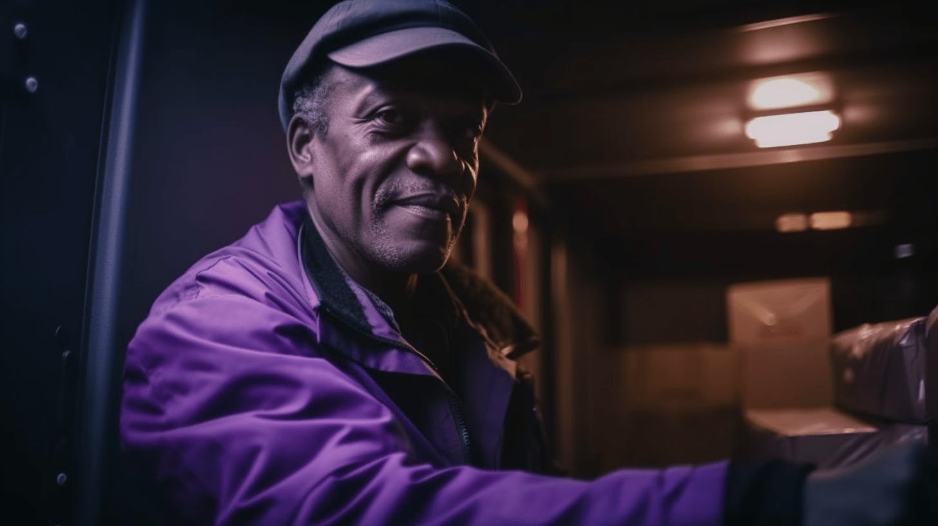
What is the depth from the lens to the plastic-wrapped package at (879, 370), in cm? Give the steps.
Edge pixels: (890, 321), (890, 422)
Physical span across the line of sight ≈ 19.9 cm
Span in the image = 422 − 321 = 101 px
Focal length ≈ 690 px
Depth = focal length × physical span / span in the image = 690 × 19.9 / 101 = 136.0 cm
